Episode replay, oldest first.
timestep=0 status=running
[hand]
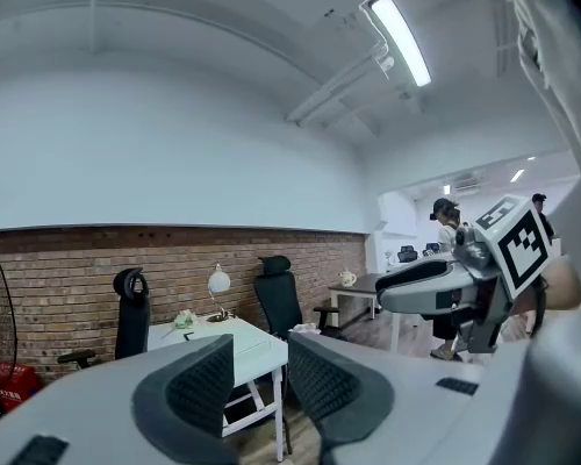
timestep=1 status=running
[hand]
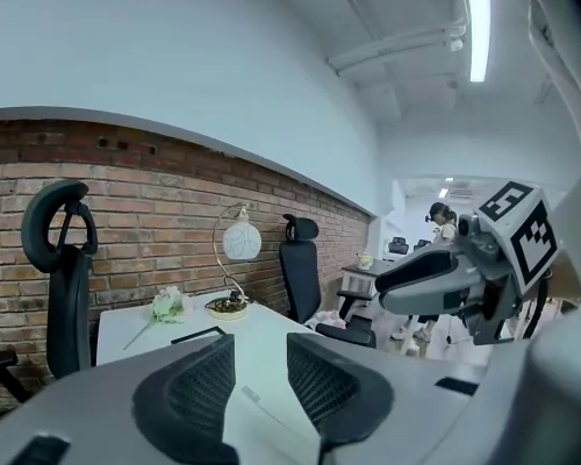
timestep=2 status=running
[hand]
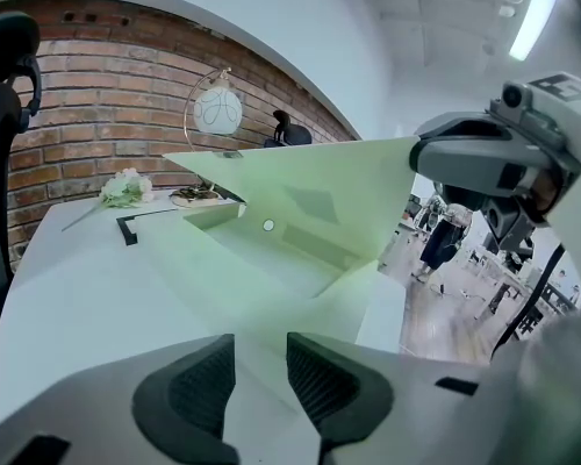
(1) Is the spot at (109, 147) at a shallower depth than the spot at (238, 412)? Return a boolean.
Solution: false
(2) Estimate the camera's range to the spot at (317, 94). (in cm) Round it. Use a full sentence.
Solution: The distance from the camera to the spot at (317, 94) is 100cm.
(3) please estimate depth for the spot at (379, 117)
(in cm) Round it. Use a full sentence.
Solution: The photo places the spot at (379, 117) at a depth of 208cm.
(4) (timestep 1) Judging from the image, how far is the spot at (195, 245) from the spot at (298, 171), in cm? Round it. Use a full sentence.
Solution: The distance separating the spot at (195, 245) and the spot at (298, 171) is roughly 71cm.
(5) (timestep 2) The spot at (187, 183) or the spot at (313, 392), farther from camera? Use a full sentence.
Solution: Between the spot at (187, 183) and the spot at (313, 392), the more distant from the lens is the spot at (187, 183).
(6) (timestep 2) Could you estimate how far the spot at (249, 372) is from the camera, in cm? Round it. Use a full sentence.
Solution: The z-distance from the camera to the spot at (249, 372) is 12cm.
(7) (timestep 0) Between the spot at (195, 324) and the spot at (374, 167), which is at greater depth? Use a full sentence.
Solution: As for the spot at (195, 324) and the spot at (374, 167), the farther away is the spot at (374, 167).
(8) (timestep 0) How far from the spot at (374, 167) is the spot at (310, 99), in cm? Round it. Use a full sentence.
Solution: The distance separating the spot at (310, 99) and the spot at (374, 167) is roughly 177cm.
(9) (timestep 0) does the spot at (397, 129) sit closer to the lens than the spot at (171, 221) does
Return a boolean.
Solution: false
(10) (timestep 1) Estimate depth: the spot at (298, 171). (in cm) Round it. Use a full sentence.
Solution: In camera coordinates, the spot at (298, 171) has a depth of 103cm.
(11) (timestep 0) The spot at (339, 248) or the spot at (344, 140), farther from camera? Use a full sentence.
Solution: Comparing the spot at (339, 248) with the spot at (344, 140), the object at greater depth is the spot at (344, 140).
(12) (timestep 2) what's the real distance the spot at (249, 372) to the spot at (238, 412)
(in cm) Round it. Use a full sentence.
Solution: The vector from the spot at (249, 372) to the spot at (238, 412) has a length of 3cm.
